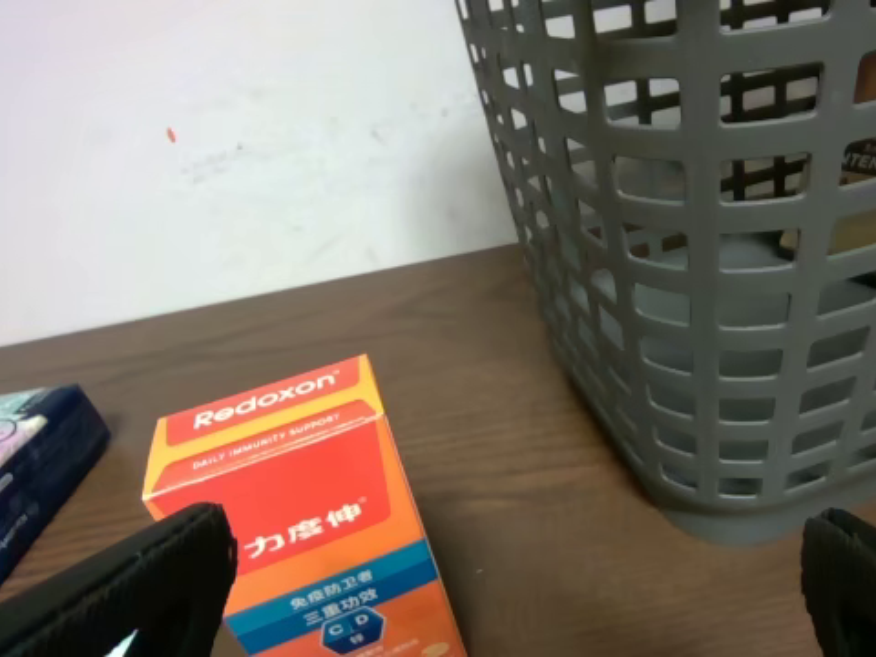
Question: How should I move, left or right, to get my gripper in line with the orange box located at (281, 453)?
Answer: Left.

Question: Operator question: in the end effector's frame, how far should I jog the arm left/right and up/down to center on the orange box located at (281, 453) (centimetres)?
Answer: 6.7cm left and 3.3cm down.

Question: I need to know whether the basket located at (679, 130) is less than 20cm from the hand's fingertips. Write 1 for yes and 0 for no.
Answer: 1

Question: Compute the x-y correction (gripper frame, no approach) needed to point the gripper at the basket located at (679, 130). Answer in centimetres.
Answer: 4.3cm right and 5.0cm up.

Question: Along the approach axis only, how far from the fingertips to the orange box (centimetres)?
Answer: 6.4cm.

